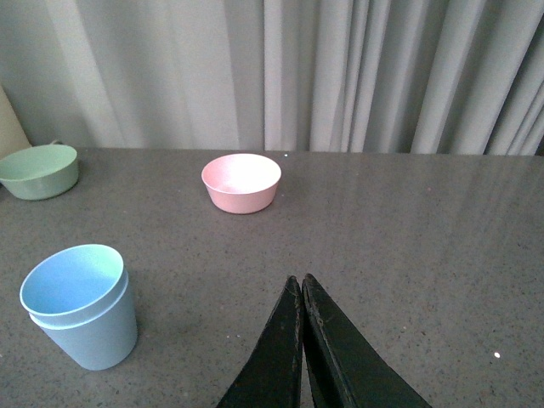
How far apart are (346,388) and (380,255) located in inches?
15.49

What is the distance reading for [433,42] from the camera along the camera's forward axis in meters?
0.59

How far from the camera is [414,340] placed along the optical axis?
331mm

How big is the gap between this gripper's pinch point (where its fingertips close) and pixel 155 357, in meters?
0.27

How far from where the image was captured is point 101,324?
26.5 centimetres

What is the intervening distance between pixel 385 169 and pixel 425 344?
36.7 cm

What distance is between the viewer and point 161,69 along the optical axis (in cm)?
61.7

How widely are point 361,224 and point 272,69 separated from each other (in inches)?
12.10

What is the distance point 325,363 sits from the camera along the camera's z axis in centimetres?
7.2

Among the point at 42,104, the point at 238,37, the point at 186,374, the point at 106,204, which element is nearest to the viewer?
the point at 186,374

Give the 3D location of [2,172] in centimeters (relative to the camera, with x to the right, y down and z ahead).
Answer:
(-43.3, -5.8, 53.8)

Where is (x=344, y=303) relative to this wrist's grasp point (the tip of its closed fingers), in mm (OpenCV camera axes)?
(71, 81, 268)

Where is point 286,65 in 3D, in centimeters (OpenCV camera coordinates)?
(2.4, -24.4, 57.8)

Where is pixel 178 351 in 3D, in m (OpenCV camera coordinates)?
(-0.089, 0.137, 0.320)

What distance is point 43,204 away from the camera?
525 mm

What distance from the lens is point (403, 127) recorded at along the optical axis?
684mm

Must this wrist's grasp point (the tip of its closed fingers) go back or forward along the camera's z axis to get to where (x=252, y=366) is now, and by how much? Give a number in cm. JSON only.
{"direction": "back", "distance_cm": 3.6}

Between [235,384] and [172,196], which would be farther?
[172,196]

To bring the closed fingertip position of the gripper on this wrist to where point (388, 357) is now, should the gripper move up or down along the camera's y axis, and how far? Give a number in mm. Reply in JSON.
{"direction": "down", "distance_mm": 118}

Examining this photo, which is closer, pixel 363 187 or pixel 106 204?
pixel 106 204

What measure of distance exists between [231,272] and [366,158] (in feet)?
1.27

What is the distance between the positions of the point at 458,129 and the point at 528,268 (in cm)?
34.4

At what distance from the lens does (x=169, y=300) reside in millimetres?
371

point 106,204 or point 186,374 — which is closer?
point 186,374

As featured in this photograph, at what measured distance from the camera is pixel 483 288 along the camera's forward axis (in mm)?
387

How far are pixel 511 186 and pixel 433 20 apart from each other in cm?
31.3

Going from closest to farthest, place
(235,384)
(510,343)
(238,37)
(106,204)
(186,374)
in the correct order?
1. (235,384)
2. (186,374)
3. (510,343)
4. (106,204)
5. (238,37)
